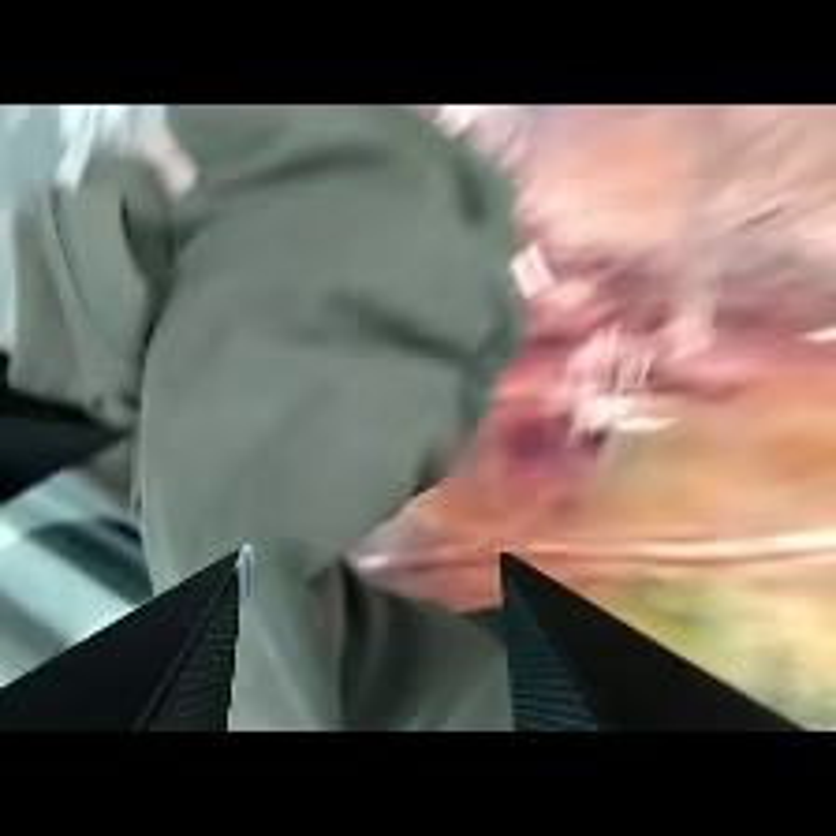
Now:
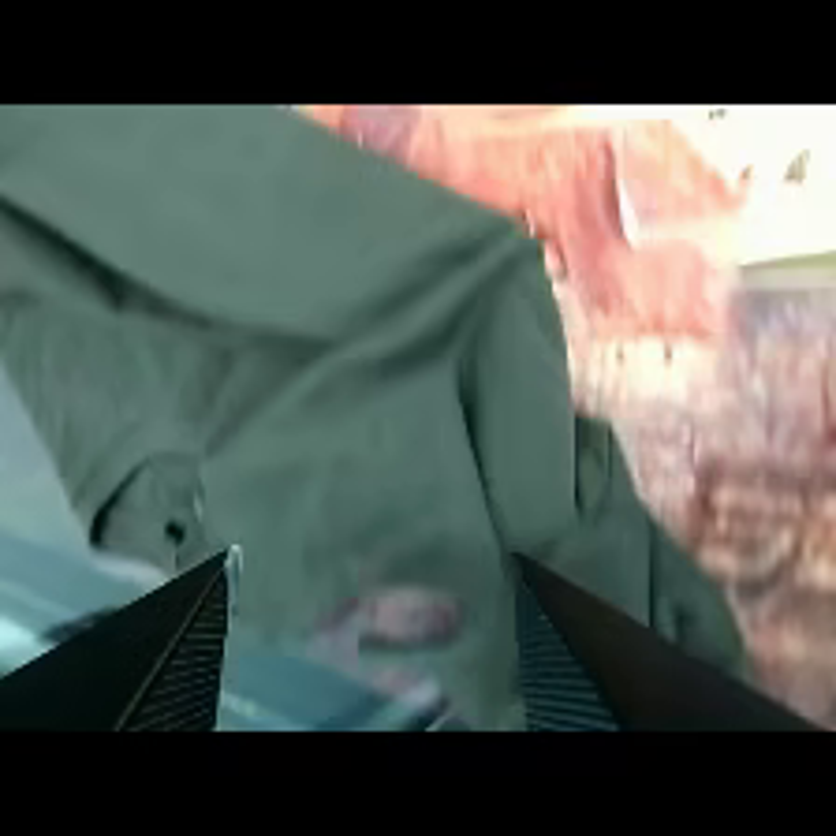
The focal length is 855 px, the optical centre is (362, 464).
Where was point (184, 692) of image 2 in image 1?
on the gripper
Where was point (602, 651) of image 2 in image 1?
on the gripper
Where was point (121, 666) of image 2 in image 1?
on the gripper
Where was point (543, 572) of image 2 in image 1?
on the gripper
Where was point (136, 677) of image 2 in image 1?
on the gripper
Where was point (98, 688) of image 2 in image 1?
on the gripper
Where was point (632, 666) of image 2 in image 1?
on the gripper
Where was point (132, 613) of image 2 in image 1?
on the gripper
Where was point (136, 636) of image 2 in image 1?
on the gripper
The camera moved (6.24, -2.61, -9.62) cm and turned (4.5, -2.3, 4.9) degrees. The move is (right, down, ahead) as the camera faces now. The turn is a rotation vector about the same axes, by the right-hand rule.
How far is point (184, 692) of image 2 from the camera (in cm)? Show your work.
Same point in image 1: it moves with the camera, so can't triangulate
Depth: about 16.2 cm
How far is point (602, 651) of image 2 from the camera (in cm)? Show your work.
Same point in image 1: it moves with the camera, so can't triangulate
Depth: about 14.6 cm
